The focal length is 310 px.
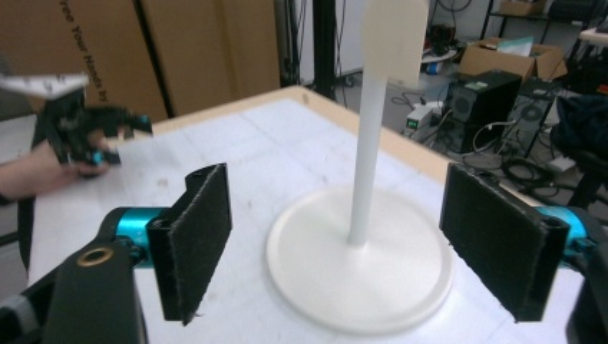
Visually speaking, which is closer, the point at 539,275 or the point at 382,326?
the point at 539,275

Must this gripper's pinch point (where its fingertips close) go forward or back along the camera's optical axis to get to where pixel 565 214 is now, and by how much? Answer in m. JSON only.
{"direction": "back", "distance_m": 0.039}

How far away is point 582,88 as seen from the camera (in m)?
2.21

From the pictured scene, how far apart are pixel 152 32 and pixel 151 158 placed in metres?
1.44

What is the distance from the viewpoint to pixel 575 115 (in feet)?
3.05

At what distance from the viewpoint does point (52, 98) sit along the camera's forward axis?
0.41 meters

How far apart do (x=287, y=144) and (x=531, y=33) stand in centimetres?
291.3

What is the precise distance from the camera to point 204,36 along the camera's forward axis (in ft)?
5.83

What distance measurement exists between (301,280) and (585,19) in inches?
111.60

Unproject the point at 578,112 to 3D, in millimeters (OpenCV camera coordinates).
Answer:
(824, -177, 927)

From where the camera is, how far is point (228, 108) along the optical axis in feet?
2.52

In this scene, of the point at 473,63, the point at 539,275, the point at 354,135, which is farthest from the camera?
the point at 473,63

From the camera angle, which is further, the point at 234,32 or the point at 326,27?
the point at 234,32

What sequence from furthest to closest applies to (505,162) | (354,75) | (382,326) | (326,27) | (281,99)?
(354,75) → (505,162) → (326,27) → (281,99) → (382,326)

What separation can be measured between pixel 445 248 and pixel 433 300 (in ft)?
0.22

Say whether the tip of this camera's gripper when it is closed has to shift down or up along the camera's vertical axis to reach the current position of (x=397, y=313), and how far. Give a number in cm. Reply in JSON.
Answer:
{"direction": "down", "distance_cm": 12.2}

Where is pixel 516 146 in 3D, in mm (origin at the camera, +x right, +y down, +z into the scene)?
(1073, -124, 1556)

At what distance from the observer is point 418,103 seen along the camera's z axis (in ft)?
7.30

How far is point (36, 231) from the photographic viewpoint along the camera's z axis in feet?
1.35

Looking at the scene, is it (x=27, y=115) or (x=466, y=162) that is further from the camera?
(x=27, y=115)

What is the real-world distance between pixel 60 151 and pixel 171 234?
463 mm

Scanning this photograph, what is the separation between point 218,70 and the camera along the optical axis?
6.293ft

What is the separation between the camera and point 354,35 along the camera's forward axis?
2.35 metres

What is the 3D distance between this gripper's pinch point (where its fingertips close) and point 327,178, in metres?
0.36

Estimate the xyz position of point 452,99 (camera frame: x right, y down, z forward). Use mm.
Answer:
(761, -369, 1588)

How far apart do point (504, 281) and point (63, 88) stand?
0.52 metres

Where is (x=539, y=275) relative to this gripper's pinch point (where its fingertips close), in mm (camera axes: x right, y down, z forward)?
(43, 16, -45)
